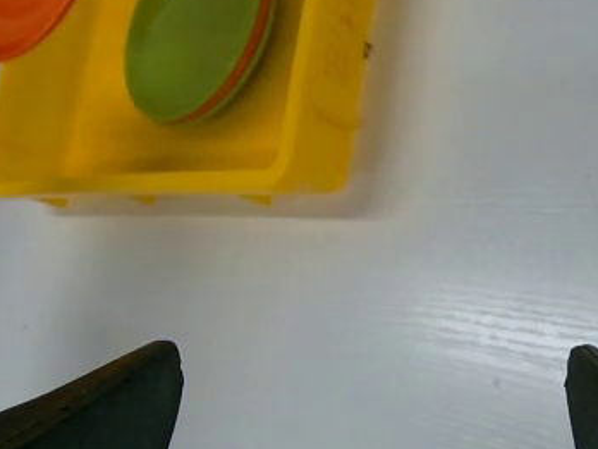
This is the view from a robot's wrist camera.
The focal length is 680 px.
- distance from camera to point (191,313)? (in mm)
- Point (191,313) is at a depth of 474 mm.
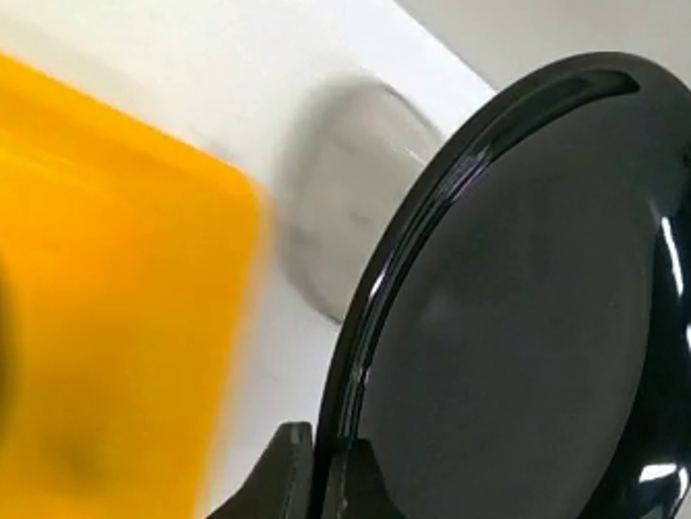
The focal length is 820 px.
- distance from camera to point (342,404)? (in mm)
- Point (342,404) is at a depth of 133 mm.
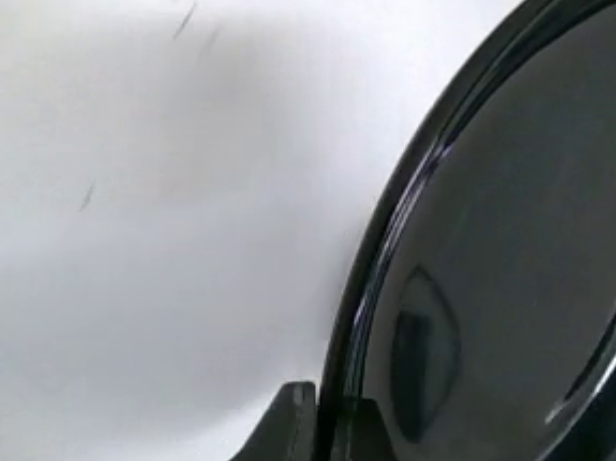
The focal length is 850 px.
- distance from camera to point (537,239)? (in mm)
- Point (537,239) is at a depth of 179 mm.
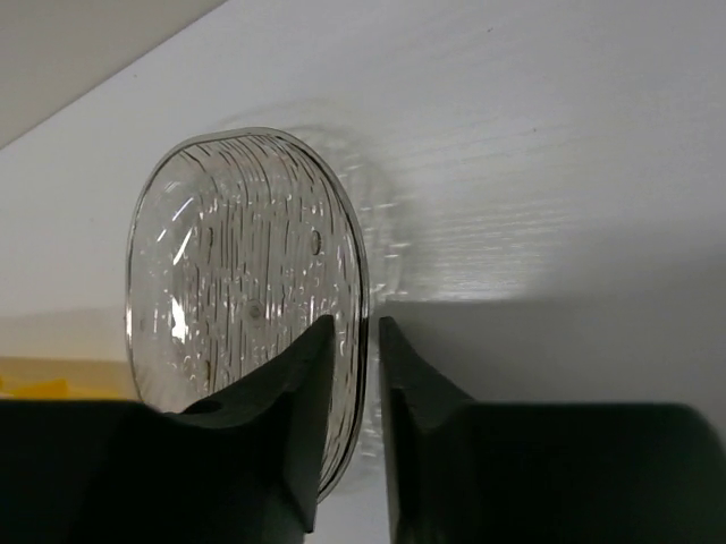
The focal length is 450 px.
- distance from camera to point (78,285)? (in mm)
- Point (78,285) is at a depth of 286 mm.
